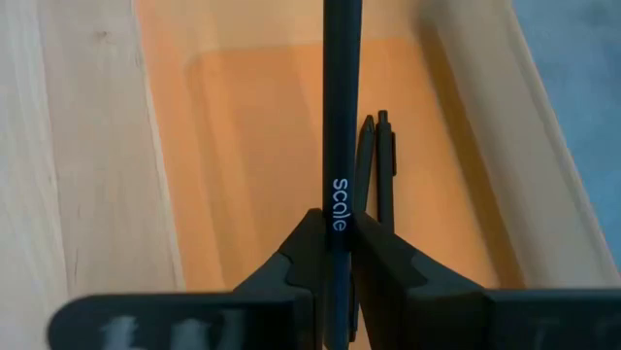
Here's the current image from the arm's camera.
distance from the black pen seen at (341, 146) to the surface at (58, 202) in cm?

15.4 cm

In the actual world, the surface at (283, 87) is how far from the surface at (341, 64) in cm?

12.2 cm

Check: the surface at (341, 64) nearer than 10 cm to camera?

yes

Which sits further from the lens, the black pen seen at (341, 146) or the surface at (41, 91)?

the surface at (41, 91)

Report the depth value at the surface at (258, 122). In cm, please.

19.1 cm

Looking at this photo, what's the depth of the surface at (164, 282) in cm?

16.1 cm

